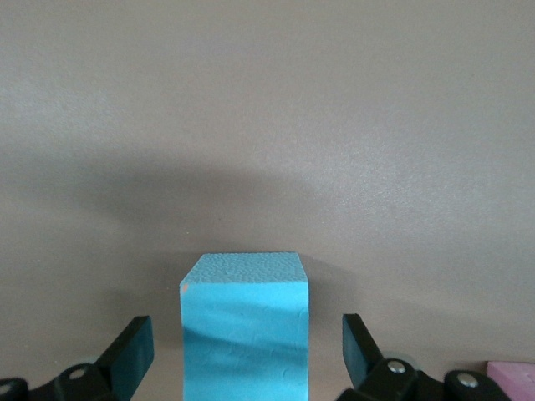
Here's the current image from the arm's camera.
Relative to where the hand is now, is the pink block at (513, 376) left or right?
right

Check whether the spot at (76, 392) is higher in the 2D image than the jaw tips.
no

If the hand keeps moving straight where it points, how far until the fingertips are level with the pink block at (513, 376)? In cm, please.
approx. 2.2 cm

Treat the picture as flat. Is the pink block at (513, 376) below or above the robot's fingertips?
below

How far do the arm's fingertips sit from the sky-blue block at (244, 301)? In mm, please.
approx. 28 mm

